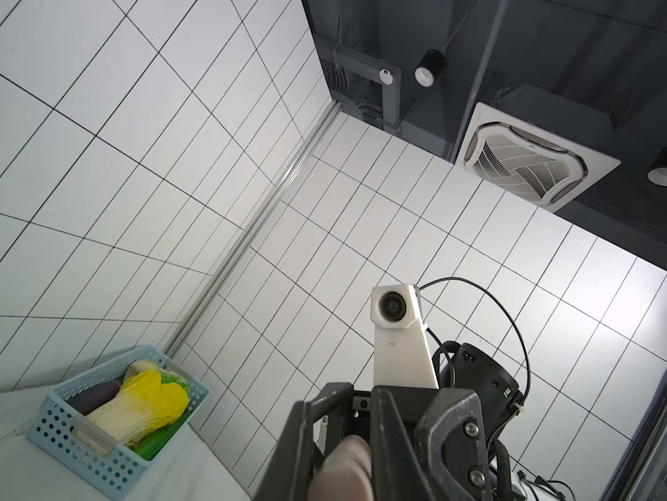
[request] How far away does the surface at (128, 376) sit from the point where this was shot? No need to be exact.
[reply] ~64 centimeters
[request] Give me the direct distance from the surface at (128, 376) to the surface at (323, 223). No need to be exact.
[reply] ~60 centimeters
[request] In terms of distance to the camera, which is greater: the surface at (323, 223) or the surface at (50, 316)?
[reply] The surface at (323, 223)
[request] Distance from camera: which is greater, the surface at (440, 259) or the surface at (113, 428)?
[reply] The surface at (440, 259)
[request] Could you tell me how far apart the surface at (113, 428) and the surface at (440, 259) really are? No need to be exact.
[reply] ~76 centimeters
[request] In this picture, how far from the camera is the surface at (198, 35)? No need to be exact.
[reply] ~48 centimeters
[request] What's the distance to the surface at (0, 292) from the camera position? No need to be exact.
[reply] ~42 centimeters
